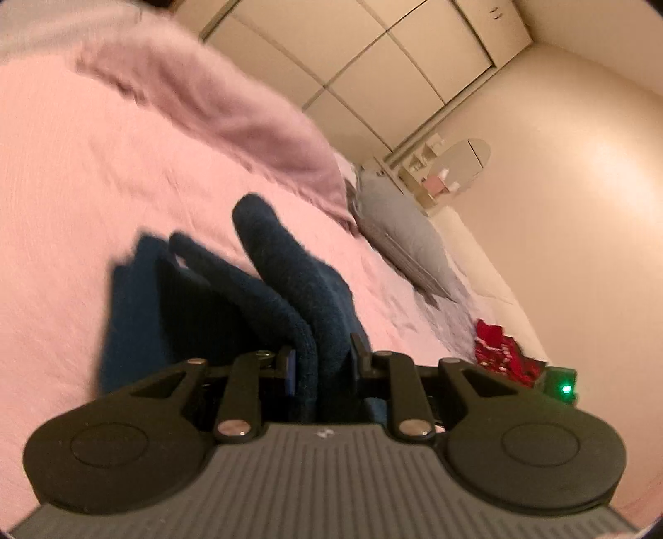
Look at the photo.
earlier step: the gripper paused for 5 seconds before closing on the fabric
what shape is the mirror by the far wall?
rounded, like an oval
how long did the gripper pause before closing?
5 seconds
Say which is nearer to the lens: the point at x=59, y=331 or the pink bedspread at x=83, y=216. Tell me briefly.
Going with the point at x=59, y=331.
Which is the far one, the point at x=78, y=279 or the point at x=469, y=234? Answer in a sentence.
The farther one is the point at x=469, y=234.
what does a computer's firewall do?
blocks unwanted network traffic
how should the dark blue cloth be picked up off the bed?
pinch a raised fold firmly and lift slowly so it doesn't slip out.
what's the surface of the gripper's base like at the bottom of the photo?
it's covered in straight parallel ridges.
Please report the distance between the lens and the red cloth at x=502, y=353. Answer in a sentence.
Its depth is about 864 millimeters.
